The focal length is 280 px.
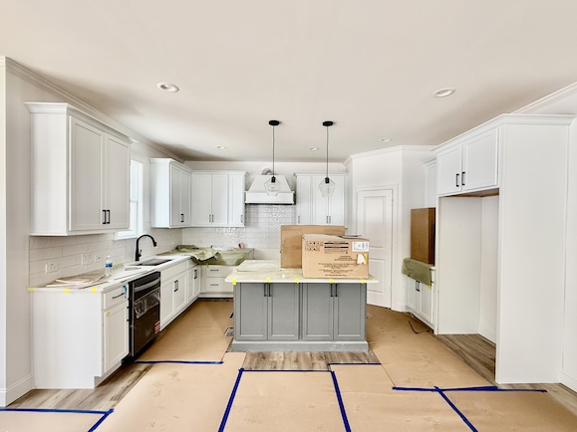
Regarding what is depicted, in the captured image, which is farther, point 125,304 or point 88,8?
point 125,304

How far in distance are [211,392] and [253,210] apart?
12.2 feet

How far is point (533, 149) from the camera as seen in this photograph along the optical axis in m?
2.41

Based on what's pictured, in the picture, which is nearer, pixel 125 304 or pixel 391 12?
pixel 391 12

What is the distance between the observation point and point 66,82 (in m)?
2.46

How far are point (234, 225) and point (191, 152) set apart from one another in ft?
5.05

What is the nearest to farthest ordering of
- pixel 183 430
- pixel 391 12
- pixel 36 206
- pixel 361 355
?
pixel 391 12 → pixel 183 430 → pixel 36 206 → pixel 361 355

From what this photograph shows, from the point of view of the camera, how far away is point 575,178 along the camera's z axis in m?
2.38

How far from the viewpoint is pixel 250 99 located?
273cm

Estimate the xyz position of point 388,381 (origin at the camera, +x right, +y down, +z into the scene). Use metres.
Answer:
(0.92, 1.53, 2.52)

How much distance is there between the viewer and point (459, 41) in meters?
1.80

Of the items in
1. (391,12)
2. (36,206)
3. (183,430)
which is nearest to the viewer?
(391,12)

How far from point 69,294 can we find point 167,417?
132 cm

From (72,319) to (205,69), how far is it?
93.0 inches

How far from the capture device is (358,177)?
503 centimetres

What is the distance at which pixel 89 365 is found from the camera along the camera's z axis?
240cm

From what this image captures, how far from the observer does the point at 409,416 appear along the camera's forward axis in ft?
6.79

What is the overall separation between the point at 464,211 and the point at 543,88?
1.49m

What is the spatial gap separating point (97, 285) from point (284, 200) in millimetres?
3245

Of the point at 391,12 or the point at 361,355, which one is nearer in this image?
the point at 391,12

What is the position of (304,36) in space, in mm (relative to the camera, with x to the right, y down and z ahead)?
(104, -1145, 1784)

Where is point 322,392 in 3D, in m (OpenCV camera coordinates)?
(0.29, 1.53, 2.36)

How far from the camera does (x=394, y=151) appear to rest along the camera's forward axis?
457 centimetres
